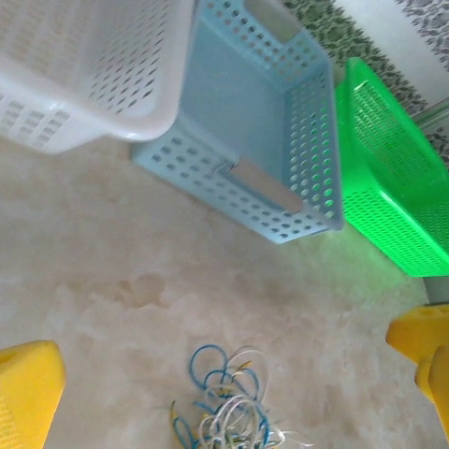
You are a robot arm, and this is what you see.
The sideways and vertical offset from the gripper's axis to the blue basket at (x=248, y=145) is 2 millimetres right and 34 millimetres down.
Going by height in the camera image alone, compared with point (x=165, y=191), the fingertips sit lower.
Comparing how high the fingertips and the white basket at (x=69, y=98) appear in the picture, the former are lower.
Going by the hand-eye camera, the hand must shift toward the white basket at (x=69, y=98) up.
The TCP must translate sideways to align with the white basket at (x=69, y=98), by 84 millimetres left.
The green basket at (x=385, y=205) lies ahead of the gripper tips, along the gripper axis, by 377 millimetres.
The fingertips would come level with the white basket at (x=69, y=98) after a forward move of 113 millimetres.
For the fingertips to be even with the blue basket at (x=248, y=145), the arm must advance 374 millimetres.
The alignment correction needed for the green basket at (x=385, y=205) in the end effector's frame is 183 millimetres right and 113 millimetres down.
